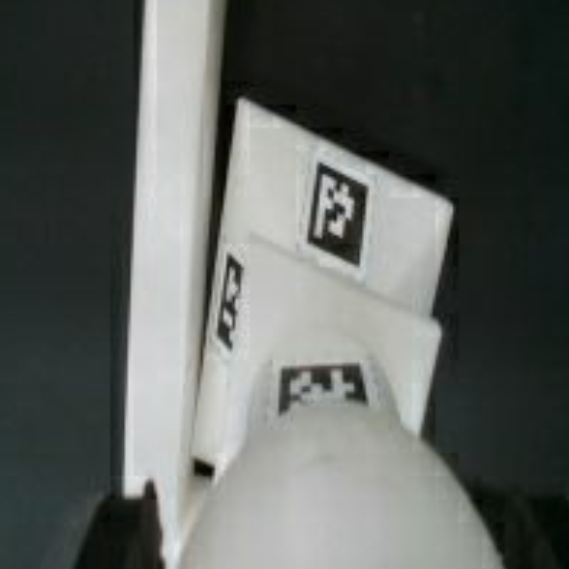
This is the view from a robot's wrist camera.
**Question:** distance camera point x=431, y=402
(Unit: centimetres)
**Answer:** 19.6

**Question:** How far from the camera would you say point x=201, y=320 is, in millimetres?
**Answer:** 177

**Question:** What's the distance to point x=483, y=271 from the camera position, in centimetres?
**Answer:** 18.6

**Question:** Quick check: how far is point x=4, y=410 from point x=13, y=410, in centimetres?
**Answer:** 0.4

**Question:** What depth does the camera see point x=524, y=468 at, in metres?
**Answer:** 0.198

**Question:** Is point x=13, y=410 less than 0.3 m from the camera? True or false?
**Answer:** true

